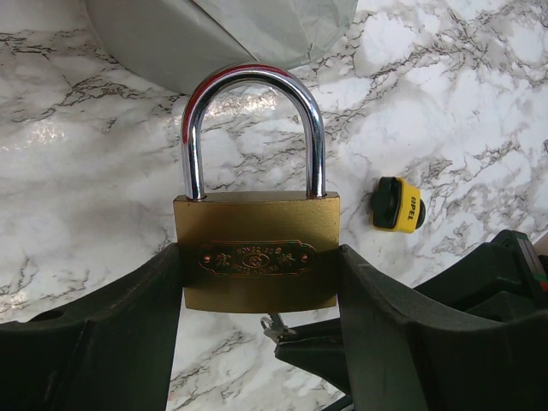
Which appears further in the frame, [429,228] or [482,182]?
[482,182]

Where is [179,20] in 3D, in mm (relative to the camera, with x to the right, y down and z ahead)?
(-33, -65, 114)

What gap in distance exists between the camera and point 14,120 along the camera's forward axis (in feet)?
0.588

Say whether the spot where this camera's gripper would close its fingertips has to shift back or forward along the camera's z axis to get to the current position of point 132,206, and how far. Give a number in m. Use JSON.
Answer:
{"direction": "forward", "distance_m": 0.066}

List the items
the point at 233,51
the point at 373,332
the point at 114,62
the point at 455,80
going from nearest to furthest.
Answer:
the point at 373,332 < the point at 233,51 < the point at 114,62 < the point at 455,80

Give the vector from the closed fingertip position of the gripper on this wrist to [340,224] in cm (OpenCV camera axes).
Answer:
(6.4, -0.5, 15.3)

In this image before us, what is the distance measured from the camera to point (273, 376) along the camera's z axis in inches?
11.42

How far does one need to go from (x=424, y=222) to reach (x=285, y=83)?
28.9cm

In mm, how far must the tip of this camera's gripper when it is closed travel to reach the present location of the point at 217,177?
106

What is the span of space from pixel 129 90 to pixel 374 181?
21.9 cm

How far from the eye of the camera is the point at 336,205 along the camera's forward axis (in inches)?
5.21

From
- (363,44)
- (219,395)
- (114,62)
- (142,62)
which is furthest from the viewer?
(363,44)

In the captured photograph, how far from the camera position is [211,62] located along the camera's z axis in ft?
0.460

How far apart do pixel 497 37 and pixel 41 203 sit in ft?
1.543

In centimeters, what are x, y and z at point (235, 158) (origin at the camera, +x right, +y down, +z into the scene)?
(-3.0, -3.7, 24.4)

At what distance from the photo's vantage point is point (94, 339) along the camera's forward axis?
0.070 m

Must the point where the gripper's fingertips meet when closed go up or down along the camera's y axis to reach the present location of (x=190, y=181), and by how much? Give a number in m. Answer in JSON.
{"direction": "up", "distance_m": 0.030}

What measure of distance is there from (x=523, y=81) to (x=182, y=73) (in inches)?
17.53

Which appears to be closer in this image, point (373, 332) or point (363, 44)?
point (373, 332)

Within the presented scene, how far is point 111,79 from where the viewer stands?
0.199 meters

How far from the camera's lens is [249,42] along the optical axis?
12.1 centimetres

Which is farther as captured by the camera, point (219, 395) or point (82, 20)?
point (219, 395)

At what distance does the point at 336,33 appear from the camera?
0.458ft

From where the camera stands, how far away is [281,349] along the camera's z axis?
182 millimetres

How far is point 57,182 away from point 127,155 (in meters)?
0.041

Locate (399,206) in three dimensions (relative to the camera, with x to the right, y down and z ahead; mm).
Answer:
(108, -3, 295)

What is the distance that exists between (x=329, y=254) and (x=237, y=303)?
44mm
